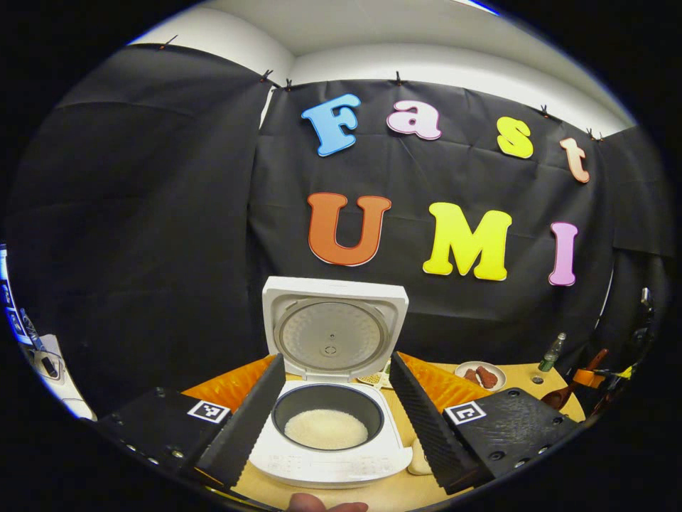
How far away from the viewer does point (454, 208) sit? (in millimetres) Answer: Depth: 737 mm.
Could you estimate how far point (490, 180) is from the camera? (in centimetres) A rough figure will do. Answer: Estimated at 68 cm.
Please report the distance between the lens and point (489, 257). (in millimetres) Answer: Close to 709 mm.
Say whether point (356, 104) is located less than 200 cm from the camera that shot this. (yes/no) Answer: Yes.
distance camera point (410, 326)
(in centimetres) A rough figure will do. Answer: The camera is 80 cm from point (410, 326).
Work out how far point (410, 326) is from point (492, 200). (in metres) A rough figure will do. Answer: Around 0.63 m, point to point.
